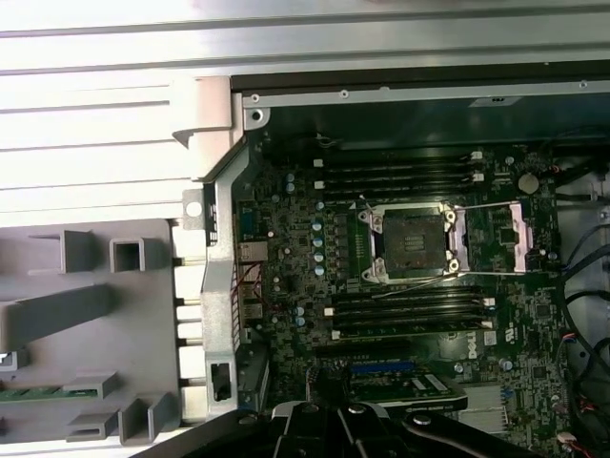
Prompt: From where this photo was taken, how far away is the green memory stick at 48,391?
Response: 13.6 inches

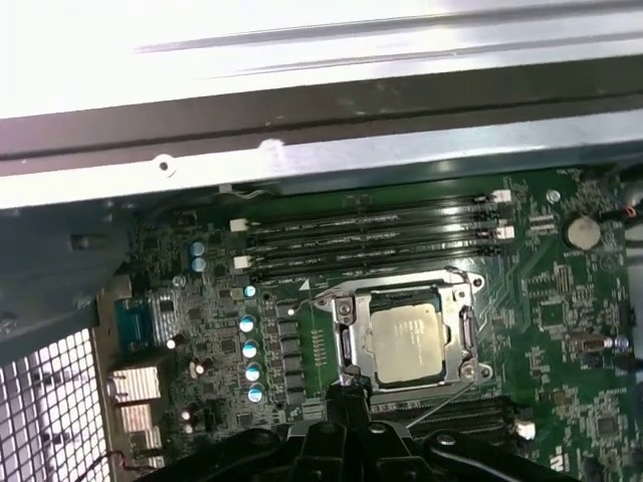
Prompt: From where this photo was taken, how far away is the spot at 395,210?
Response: 9.3 inches

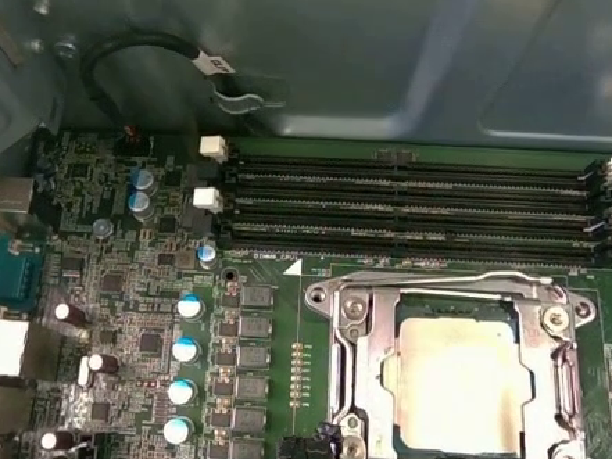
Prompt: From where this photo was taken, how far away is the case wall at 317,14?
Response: 6.2 inches

